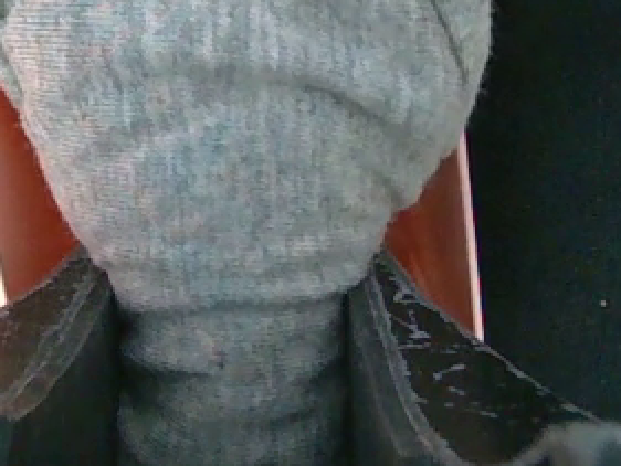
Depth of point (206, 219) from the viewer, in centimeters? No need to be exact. 11 cm
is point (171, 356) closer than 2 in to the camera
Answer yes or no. No
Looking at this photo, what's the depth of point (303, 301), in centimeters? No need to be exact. 10 cm
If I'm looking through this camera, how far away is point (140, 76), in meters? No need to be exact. 0.10 m
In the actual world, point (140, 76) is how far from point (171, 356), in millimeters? 31 mm
